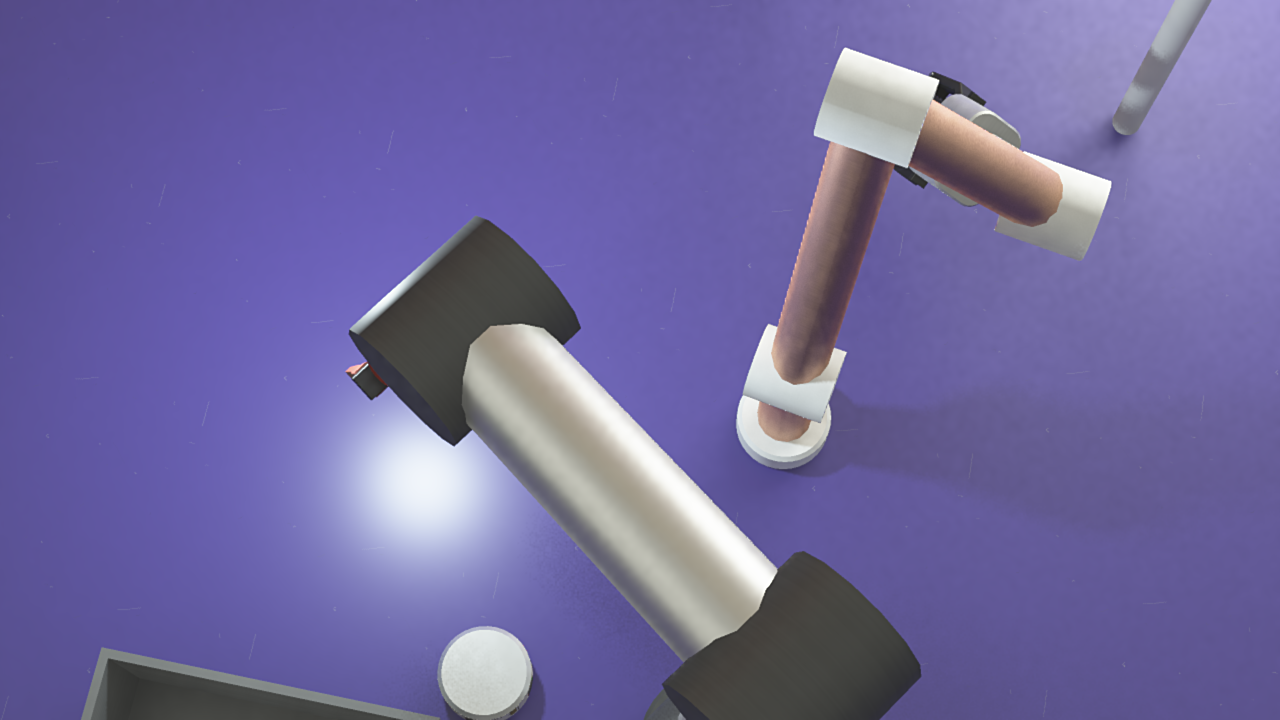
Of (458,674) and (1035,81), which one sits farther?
(1035,81)

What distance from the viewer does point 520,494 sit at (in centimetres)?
193.9

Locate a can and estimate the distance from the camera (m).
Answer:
[485,674], 1.854 m

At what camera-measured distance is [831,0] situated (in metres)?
2.092

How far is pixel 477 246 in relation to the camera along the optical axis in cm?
139.8

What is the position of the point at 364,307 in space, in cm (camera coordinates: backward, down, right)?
(-199.5, -5.1, -26.7)

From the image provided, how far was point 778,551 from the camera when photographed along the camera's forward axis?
6.307ft

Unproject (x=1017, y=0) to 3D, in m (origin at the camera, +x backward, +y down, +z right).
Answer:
(-2.091, -0.366, 0.384)

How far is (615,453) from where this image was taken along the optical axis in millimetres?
1325

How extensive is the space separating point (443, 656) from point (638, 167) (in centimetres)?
52.3

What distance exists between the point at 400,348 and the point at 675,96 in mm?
761

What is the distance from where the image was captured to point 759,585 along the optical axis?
1273 mm

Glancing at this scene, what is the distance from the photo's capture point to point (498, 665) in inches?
73.07

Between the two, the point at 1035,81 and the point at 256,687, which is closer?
the point at 256,687

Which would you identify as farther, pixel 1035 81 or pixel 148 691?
pixel 1035 81

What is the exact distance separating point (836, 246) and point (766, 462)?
382 mm

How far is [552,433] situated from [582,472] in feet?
0.114

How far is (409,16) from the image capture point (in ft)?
6.848
